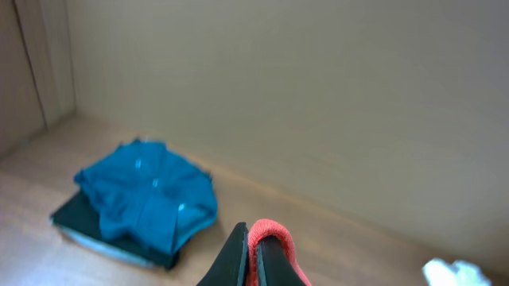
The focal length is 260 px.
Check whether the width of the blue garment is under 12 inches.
yes

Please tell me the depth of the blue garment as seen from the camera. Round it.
22 inches

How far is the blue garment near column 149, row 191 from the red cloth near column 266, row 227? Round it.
21 inches

